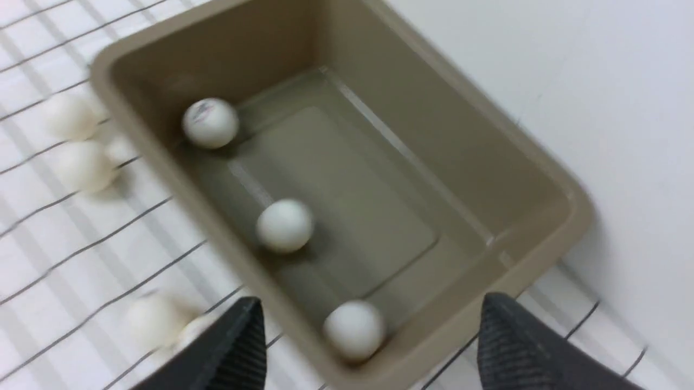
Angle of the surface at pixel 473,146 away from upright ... 10 degrees
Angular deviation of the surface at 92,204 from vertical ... 90 degrees
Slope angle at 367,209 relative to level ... 0 degrees
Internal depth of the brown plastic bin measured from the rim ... 0.089 metres
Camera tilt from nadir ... 28 degrees
